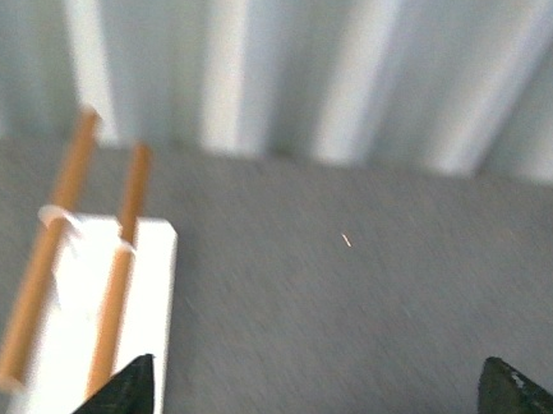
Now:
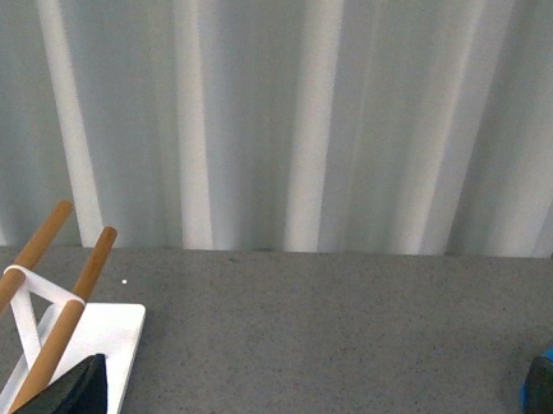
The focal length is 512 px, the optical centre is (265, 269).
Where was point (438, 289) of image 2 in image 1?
[472, 217]
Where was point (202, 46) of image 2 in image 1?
out of view
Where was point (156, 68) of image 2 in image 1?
out of view
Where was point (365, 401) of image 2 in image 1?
[408, 346]
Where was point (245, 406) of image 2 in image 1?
[292, 349]
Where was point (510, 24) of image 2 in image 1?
out of view
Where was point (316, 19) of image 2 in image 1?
out of view
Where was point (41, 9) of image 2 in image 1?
out of view
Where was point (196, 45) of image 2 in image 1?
out of view
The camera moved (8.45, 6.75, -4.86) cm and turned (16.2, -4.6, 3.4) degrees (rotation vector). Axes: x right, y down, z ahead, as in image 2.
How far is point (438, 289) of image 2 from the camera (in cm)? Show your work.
In image 1: (472, 217)
Lens distortion: small
With the camera's turn undone = (472, 217) rotated by (-16.2, 4.6, -3.4) degrees = (524, 350)
Shift in x = 524 − 438 = 86 px
Pixels from centre = 524 − 265 = 259 px
Depth = (focal length × move right − pixels from centre × move ahead) ÷ shift = (512 × 8.45 − 259 × (-4.86)) ÷ 86 = (4326.4 − (-1258.74)) ÷ 86 = 5585.14 ÷ 86 = 64.9 cm
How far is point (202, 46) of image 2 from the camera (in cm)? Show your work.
In image 1: out of view, so can't triangulate
Depth ≈ 55.0 cm
